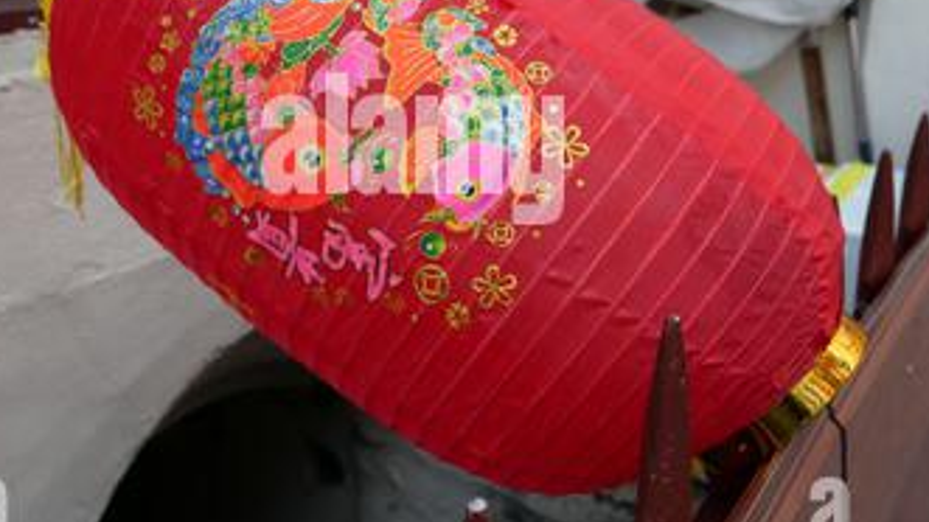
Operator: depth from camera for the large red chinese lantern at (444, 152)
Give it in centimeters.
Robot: It's 62.0 cm away.
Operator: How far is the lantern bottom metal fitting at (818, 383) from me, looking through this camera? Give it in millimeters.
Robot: Maybe 746 mm.
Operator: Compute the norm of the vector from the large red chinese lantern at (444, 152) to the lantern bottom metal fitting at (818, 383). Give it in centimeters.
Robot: The distance is about 30.7 cm.
